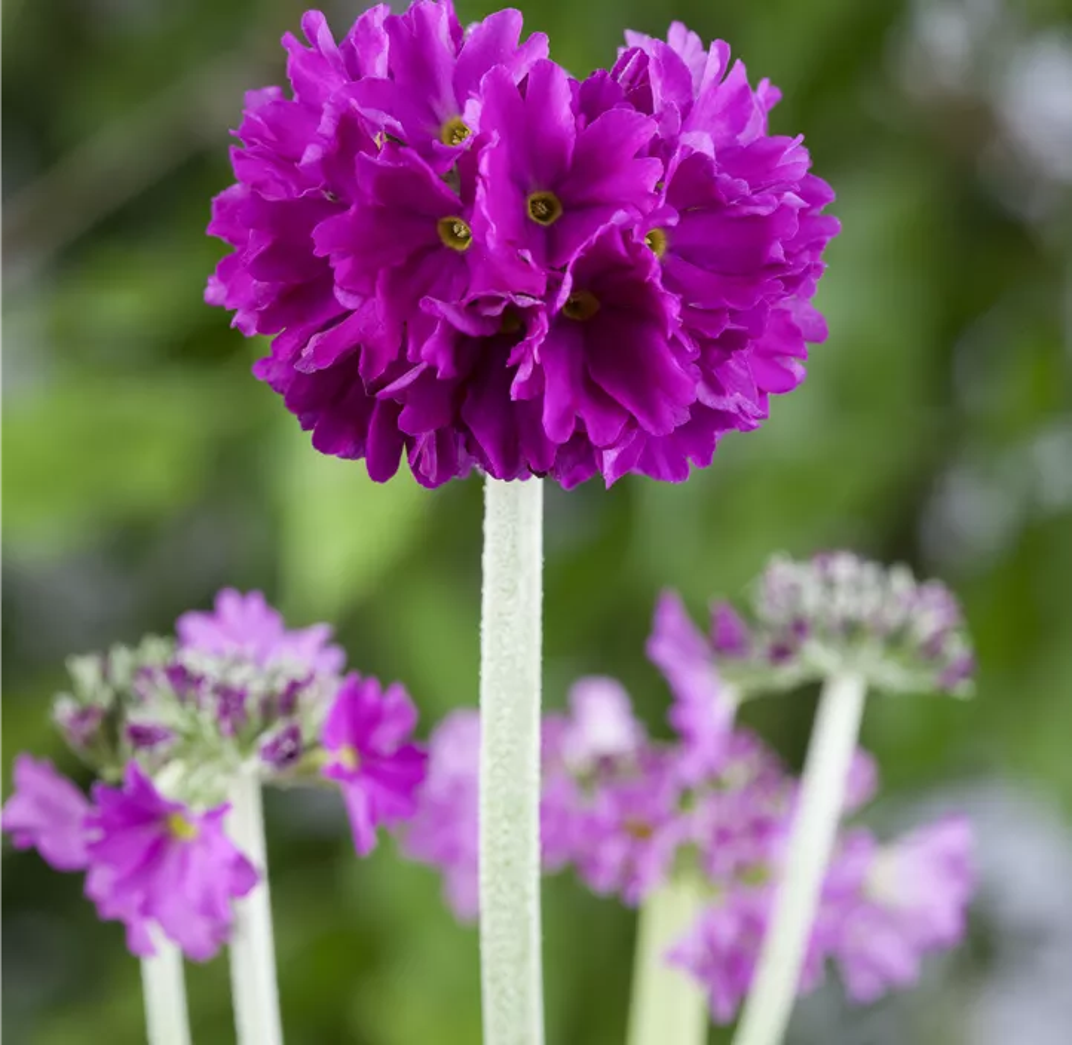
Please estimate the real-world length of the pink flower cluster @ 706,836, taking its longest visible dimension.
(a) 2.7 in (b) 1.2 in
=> a
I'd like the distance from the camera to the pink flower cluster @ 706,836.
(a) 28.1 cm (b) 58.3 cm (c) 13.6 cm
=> a
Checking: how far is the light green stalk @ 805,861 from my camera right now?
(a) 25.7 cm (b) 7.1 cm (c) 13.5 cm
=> a
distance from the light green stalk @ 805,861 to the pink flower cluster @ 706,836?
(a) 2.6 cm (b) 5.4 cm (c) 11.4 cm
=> a
